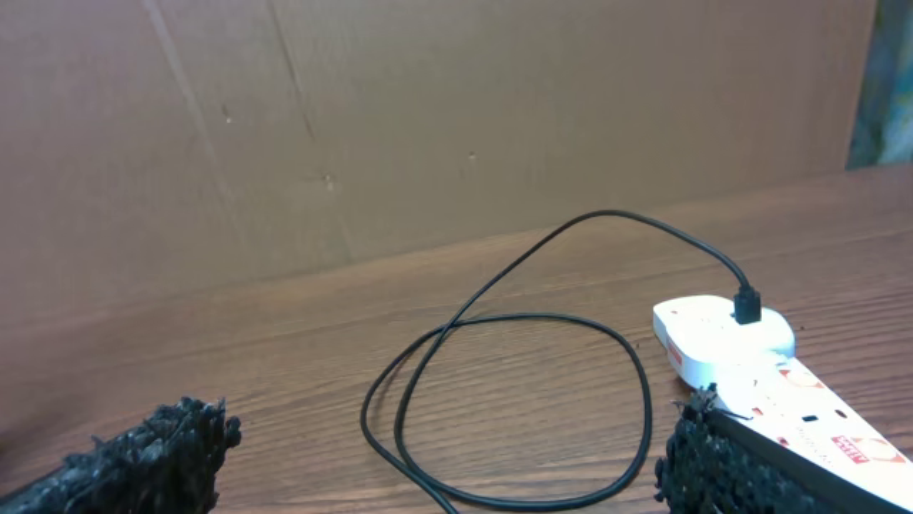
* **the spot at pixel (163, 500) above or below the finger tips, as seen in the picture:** below
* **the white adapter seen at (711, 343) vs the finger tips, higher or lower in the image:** higher
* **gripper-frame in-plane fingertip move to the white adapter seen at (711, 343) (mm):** 163 right, 101 down
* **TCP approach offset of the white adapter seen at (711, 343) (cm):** 17.1
